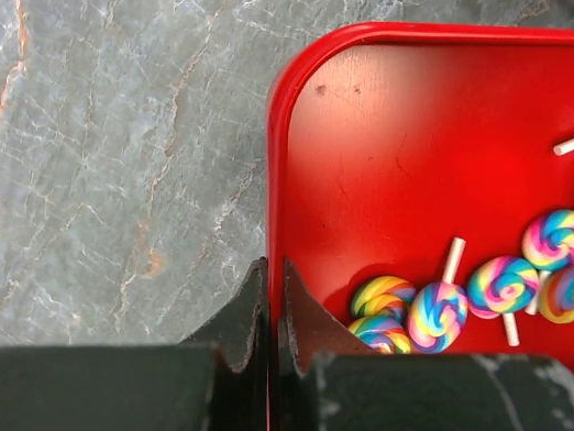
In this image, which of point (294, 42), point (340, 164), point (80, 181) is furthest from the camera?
point (80, 181)

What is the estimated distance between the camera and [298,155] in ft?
0.481

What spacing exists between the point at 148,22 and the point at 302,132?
5.82 inches

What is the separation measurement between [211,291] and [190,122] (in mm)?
100

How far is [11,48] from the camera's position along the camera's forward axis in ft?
0.883

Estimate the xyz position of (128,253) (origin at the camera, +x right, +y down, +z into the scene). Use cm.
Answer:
(-10.1, 2.4, 27.2)

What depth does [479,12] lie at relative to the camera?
7.44 inches

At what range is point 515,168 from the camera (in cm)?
15.0

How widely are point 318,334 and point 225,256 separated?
0.565ft

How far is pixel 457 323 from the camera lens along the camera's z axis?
157 mm

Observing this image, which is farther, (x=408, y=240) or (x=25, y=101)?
(x=25, y=101)

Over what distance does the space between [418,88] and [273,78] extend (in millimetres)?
101

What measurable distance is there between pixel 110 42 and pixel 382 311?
212mm

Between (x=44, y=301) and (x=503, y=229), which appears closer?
(x=503, y=229)

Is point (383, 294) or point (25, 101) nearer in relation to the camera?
point (383, 294)

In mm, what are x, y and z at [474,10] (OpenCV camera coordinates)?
(83, -91, 190)

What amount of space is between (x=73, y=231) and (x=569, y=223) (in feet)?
0.898

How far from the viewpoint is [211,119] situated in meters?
0.237

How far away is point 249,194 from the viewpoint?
0.238 m

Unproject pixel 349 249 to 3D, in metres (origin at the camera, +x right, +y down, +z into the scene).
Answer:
(0.022, 0.012, 0.157)

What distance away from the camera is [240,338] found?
8.1 cm

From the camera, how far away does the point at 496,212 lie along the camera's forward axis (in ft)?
0.508

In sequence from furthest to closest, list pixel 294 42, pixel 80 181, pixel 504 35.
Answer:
pixel 80 181
pixel 294 42
pixel 504 35
